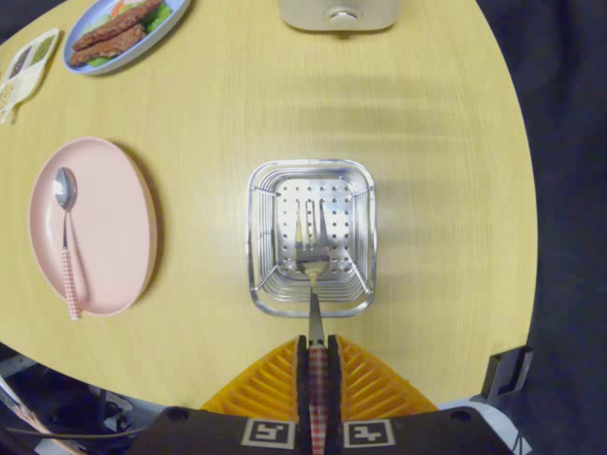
The pink plate at x=116, y=221 is how far from the camera? Answer in a sentence. Along the camera's viewing axis, the pink plate at x=116, y=221 is 28.0 cm out.
Between point x=140, y=42 and point x=82, y=173, what's closest to the camera? Answer in a sentence. For point x=140, y=42 versus point x=82, y=173, closer to the camera is point x=140, y=42.
How far does the camera sit from the counter at x=434, y=175? Answer in a sentence. From the lens, the counter at x=434, y=175 is about 26.7 cm away.
What's the distance to point x=190, y=312 from the camera position? Answer in a sentence. From the lens, point x=190, y=312 is about 29.0 cm away.
distance from the pink plate at x=116, y=221 to the counter at x=434, y=175? Answer in a sentence. The distance from the pink plate at x=116, y=221 to the counter at x=434, y=175 is 33.1 cm.
the depth at point x=182, y=292? Answer in a sentence. The distance from the camera to point x=182, y=292 is 28.9 cm.
